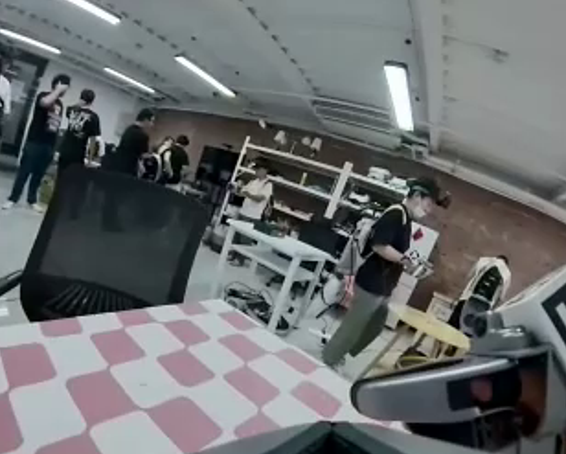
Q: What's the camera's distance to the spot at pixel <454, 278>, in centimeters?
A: Approximately 360.8 centimeters.
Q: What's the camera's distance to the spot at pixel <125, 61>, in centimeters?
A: Approximately 515.2 centimeters.
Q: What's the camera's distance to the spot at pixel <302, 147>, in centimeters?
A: Approximately 457.9 centimeters.
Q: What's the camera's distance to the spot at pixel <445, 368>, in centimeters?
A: Approximately 15.6 centimeters.
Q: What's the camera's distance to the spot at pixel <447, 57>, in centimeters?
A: Approximately 219.7 centimeters.
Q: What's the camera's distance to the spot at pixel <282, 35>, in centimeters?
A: Approximately 310.5 centimeters.
